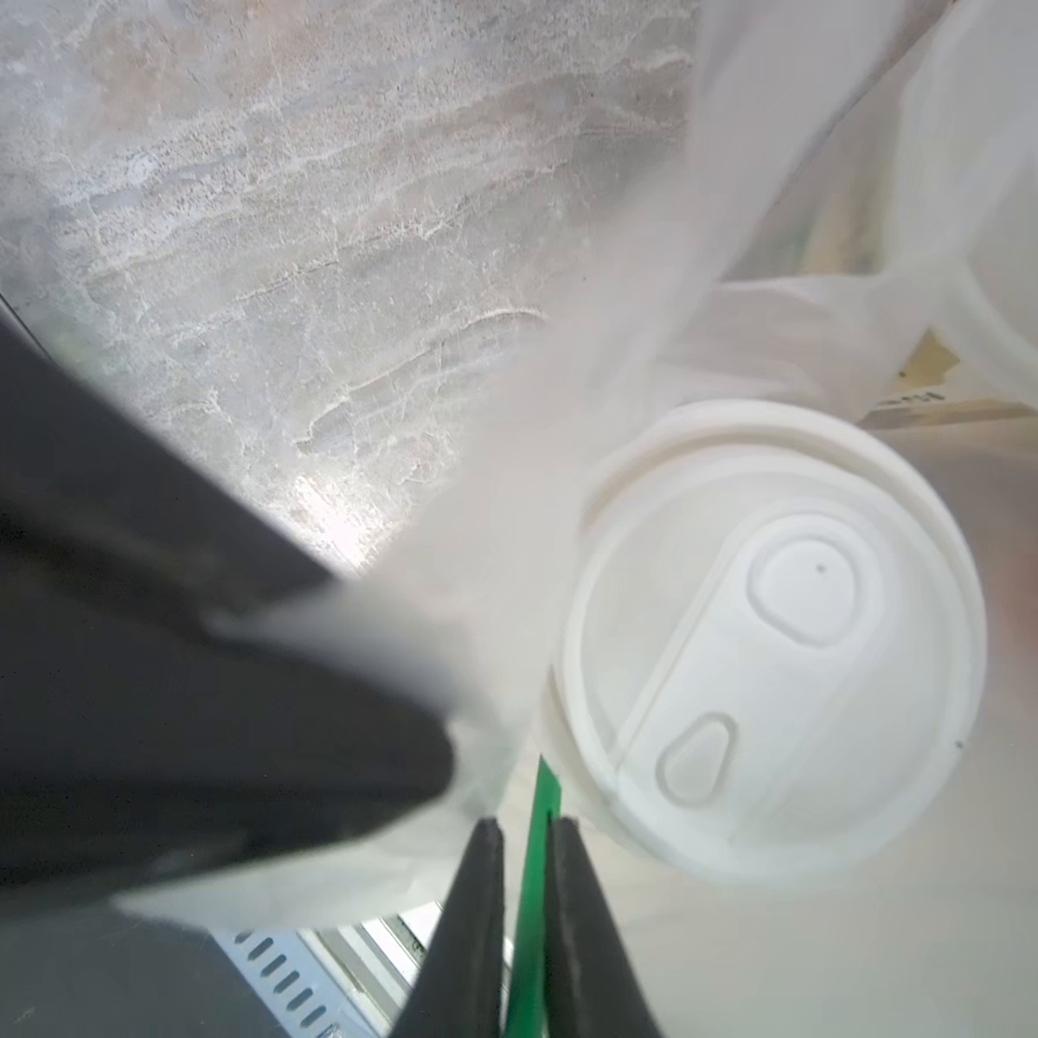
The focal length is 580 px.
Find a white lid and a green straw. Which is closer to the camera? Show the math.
White lid: pixel (772, 668), depth ≈ 10.8 cm
Green straw: pixel (523, 978), depth ≈ 7.7 cm
Compare the depths: 7.7 < 10.8
Closer to the camera: green straw
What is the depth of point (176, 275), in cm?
30.1
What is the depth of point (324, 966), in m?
0.309
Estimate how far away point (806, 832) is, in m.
0.109
